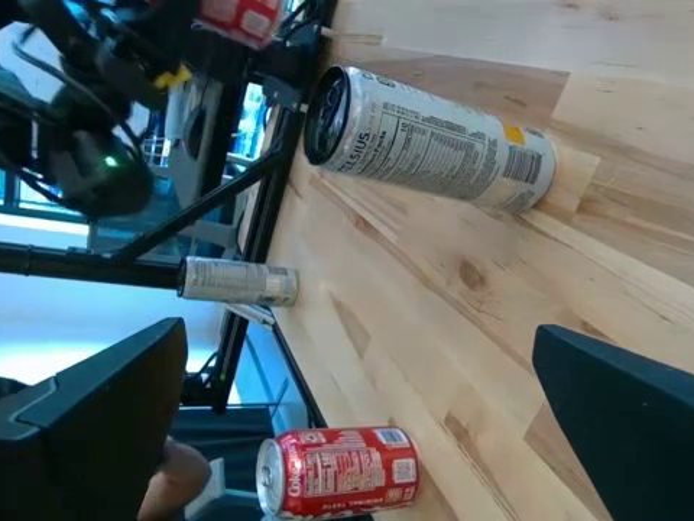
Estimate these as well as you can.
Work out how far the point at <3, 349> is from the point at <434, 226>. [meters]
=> 3.367
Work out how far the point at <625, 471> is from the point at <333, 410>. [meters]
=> 0.475
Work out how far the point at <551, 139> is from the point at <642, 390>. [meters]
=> 0.273
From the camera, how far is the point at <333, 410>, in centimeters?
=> 53.4
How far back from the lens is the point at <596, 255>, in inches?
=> 11.0
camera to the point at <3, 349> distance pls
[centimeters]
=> 284.0
